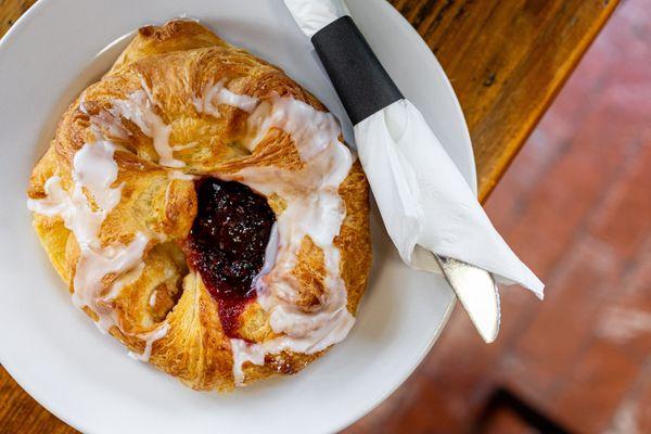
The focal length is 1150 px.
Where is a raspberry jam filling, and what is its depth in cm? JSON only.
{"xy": [229, 244], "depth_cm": 44.5}
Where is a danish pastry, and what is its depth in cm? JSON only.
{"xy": [204, 209], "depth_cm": 44.5}
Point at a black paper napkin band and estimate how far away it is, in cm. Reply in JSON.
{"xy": [355, 69], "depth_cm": 43.5}
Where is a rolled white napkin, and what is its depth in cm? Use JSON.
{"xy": [431, 198], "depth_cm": 43.5}
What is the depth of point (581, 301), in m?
0.584
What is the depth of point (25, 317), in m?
0.475
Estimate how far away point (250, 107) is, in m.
0.432
